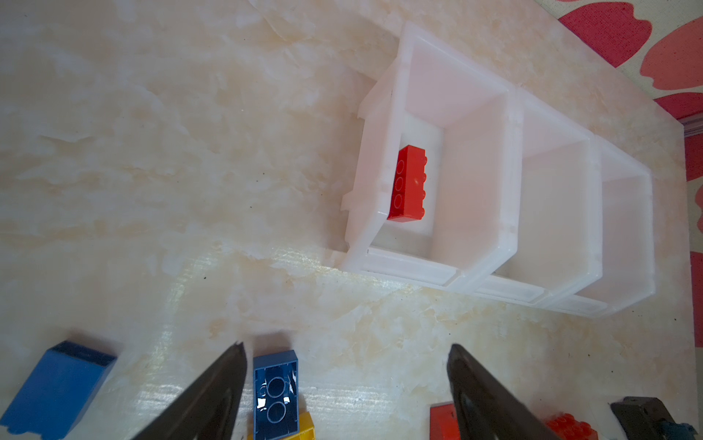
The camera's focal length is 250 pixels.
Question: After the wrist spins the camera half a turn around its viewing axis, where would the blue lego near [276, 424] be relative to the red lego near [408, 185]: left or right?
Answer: Right.

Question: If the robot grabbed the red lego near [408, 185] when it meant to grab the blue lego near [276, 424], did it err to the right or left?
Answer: Right.

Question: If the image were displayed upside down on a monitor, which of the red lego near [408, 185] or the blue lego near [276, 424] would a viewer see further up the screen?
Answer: The blue lego.

